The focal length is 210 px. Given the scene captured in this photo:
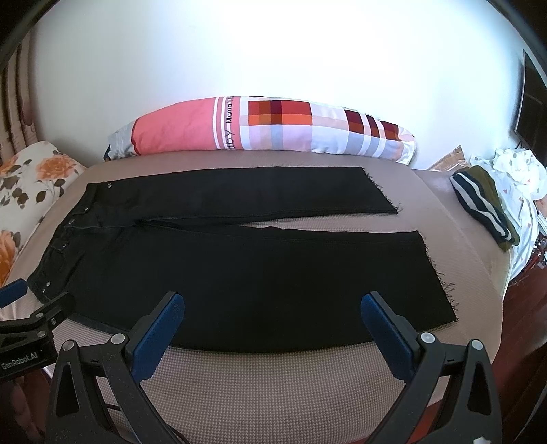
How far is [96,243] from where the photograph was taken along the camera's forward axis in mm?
288

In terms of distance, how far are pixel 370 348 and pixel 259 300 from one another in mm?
149

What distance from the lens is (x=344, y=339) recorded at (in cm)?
21.3

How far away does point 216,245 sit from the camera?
309mm

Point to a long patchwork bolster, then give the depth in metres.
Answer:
[274, 128], 0.510 metres

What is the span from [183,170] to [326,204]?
0.356 metres

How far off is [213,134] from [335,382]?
600mm

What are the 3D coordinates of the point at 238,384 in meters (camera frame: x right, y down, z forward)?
(-0.034, 0.157, 0.175)

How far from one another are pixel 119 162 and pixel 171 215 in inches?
17.49

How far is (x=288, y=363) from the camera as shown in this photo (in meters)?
0.195

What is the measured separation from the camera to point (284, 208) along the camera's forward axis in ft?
1.237

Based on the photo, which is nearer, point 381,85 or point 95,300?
point 95,300

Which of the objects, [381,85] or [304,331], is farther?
[381,85]

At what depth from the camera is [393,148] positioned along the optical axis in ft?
1.809

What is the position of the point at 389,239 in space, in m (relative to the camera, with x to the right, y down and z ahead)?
(0.207, 0.013, 0.330)

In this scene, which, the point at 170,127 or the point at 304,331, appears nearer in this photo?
the point at 304,331

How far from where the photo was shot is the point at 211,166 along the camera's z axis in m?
0.502

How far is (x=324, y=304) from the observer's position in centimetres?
24.7
